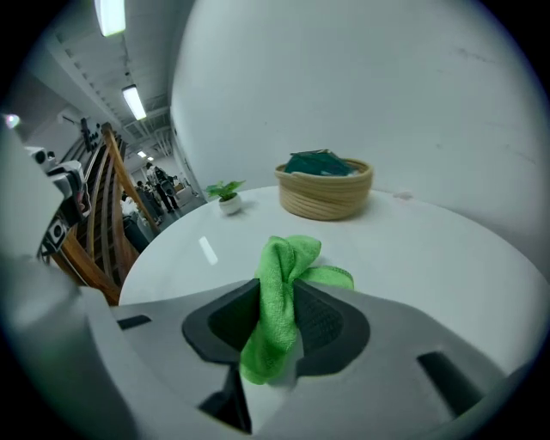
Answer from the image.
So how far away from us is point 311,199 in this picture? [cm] 22.7 cm
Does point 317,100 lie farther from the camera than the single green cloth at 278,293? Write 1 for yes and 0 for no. 1
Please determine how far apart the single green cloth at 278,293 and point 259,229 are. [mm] 173 mm
